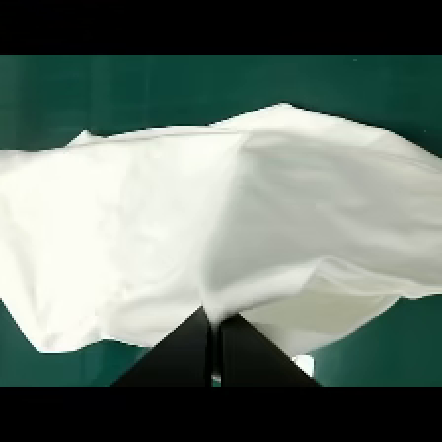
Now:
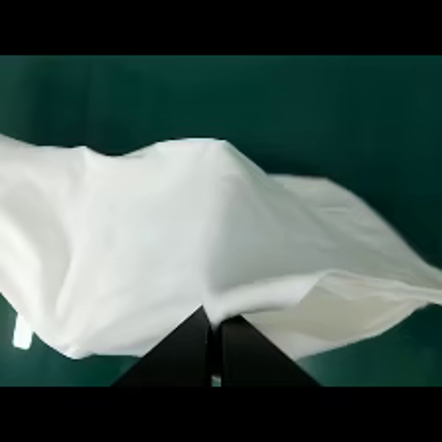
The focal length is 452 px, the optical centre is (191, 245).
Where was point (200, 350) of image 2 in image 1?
on the gripper
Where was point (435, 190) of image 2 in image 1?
out of view
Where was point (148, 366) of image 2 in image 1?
on the gripper
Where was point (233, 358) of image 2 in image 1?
on the gripper
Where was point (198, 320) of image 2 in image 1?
on the gripper
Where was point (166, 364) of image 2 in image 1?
on the gripper
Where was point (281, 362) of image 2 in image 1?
on the gripper
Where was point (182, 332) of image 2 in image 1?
on the gripper
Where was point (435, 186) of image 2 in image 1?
out of view
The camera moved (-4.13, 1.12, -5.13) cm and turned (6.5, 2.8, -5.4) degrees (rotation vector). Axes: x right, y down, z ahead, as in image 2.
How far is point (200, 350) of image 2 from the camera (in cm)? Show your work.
In image 1: it moves with the camera, so can't triangulate
Depth by eye ~ 12.5 cm
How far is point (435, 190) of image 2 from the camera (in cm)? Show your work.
In image 1: out of view, so can't triangulate
Depth by eye ~ 36.4 cm
